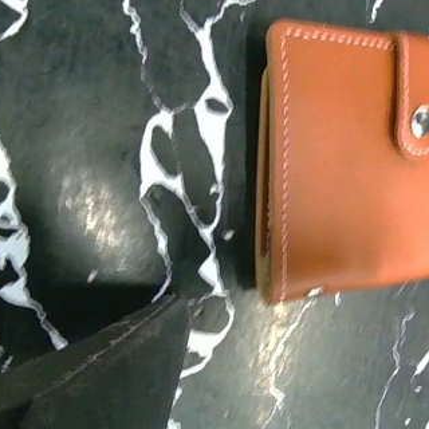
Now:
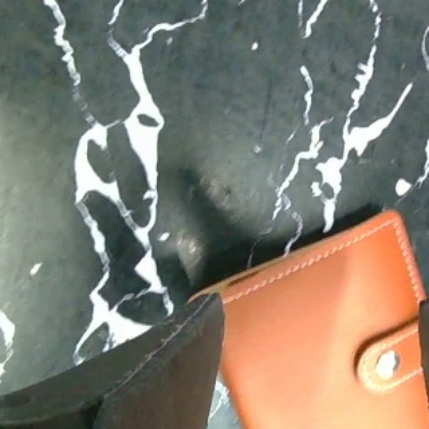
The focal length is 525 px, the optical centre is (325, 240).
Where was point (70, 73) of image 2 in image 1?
[138, 47]
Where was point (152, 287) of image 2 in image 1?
[214, 291]
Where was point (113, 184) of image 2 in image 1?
[179, 177]
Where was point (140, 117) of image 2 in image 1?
[209, 101]
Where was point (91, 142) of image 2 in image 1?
[158, 129]
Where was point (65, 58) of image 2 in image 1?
[132, 29]
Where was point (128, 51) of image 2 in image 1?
[199, 26]
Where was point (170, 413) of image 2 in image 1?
on the gripper
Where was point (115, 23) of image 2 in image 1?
out of view
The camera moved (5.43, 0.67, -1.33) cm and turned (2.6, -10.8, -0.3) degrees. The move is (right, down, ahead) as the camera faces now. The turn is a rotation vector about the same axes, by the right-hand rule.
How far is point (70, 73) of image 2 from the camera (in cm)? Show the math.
Same point in image 1: (138, 47)
Lens distortion: small
With the camera's turn undone = (138, 47) rotated by (-2.6, 10.8, 0.3) degrees = (246, 81)
Parallax in x = 246 − 70 = 176 px
Pixels from centre = 246 − 325 = -79 px
Depth = (focal length × move right − pixels from centre × move ahead) ÷ parallax = (525 × 5.43 − (-79) × (-1.33)) ÷ 176 = (2850.75 − 105.07) ÷ 176 = 2745.68 ÷ 176 = 15.6 cm
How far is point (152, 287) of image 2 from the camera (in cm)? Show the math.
Same point in image 1: (214, 291)
Lens distortion: small
With the camera's turn undone = (214, 291) rotated by (-2.6, 10.8, 0.3) degrees = (314, 314)
Parallax in x = 314 − 152 = 162 px
Pixels from centre = 314 − 325 = -11 px
Depth = (focal length × move right − pixels from centre × move ahead) ÷ parallax = (525 × 5.43 − (-11) × (-1.33)) ÷ 162 = (2850.75 − 14.63) ÷ 162 = 2836.12 ÷ 162 = 17.5 cm
